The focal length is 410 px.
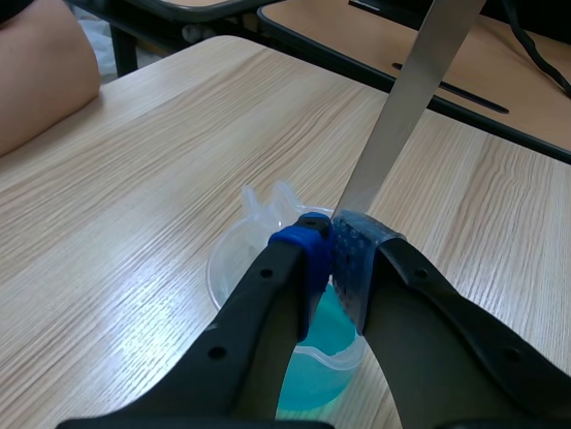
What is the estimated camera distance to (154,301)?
27.9 cm

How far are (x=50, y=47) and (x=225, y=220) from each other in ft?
0.748

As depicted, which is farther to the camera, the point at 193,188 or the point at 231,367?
the point at 193,188

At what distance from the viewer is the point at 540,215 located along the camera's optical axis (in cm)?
39.2

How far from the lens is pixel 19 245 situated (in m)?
0.297

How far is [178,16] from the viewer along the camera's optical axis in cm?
71.5

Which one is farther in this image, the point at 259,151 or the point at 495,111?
the point at 495,111

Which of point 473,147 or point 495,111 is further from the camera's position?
point 495,111

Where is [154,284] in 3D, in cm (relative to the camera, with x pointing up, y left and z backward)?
(-4.9, 9.2, -28.8)

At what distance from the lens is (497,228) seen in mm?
370

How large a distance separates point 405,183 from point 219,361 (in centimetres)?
36.5

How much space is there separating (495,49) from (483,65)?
0.095 m

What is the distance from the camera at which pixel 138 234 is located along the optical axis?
0.318 meters

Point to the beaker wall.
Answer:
(277, 206)

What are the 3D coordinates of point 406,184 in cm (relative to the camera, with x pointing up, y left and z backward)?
(3.0, -12.0, -40.1)

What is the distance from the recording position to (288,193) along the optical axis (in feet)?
0.825

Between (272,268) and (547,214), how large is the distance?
1.321ft

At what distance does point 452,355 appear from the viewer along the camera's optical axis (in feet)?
0.232
